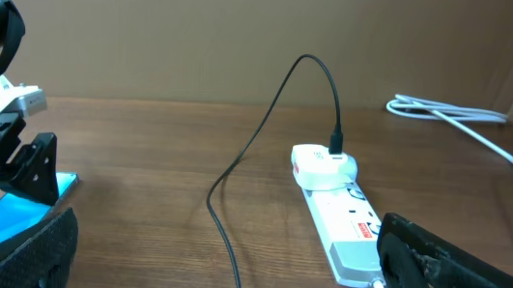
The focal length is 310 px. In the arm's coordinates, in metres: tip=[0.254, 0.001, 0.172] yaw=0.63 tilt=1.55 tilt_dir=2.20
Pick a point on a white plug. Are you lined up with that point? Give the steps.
White plug: pixel (325, 164)
Spot straight below the gripper: below the image
Gap right in the image ~ 0.113 m
Gap up in the image ~ 0.227 m
Image right, in the arm's axes = (cos(yaw), sin(yaw)) = (cos(0.63), sin(0.63)) = (0.808, 0.589)
Image up, in the arm's axes = (-sin(yaw), cos(yaw)) = (-0.589, 0.808)
Move = gap right * image right + gap up * image up = 0.113 * (0.808, 0.589) + 0.227 * (-0.589, 0.808) = (-0.042, 0.250) m
New position = tip + move = (0.254, 0.001) + (-0.042, 0.250) = (0.212, 0.251) m
Distance to move = sqrt((-0.042)**2 + 0.250**2) = 0.254 m
Lined up (within 0.02 m)? 0.254 >= 0.02, so no
